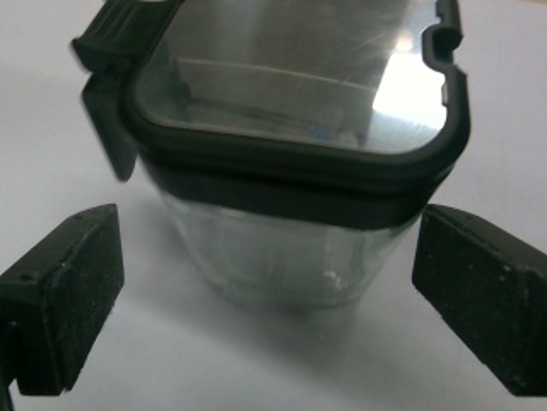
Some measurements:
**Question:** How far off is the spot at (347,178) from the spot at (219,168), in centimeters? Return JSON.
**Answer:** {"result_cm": 2.6}

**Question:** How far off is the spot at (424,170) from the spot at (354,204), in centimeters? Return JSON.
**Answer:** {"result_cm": 1.4}

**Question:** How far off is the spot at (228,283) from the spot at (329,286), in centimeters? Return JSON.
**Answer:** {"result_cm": 3.9}

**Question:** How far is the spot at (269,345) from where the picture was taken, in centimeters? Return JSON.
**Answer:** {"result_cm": 13.5}

